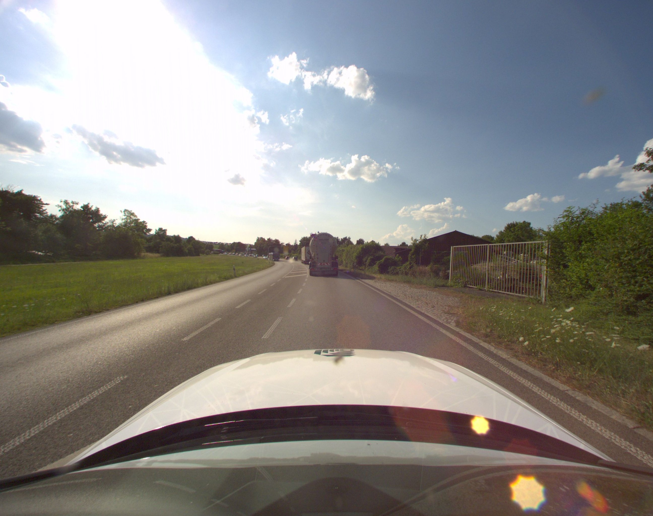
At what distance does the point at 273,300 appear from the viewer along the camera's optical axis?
885cm

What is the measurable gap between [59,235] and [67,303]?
54.5 meters

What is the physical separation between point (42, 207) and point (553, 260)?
74.4 m

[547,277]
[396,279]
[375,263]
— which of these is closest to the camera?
[547,277]

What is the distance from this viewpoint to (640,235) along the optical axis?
5225mm

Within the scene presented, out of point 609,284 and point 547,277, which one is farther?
point 547,277

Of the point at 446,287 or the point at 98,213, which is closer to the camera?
the point at 446,287

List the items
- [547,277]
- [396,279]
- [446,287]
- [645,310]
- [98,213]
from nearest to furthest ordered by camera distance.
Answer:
[645,310] → [547,277] → [446,287] → [396,279] → [98,213]

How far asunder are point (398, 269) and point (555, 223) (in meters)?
12.4

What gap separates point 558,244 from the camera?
30.4ft

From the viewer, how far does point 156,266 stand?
136ft

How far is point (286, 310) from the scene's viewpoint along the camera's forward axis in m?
7.20

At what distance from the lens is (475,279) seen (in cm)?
1448

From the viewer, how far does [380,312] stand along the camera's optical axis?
22.2 feet

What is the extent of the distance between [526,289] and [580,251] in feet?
14.1

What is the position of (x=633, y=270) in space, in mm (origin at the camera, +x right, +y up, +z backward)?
(6528, -297, -5271)

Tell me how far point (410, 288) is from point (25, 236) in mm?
59563

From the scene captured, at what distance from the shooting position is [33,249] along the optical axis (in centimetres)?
3964

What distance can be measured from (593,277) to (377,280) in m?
11.3

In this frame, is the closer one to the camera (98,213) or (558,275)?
(558,275)

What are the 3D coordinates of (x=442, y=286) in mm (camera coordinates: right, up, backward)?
(6741, -1812, -14850)

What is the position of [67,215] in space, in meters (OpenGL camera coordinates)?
(-58.36, 8.93, -54.14)

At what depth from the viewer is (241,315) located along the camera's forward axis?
6583 mm
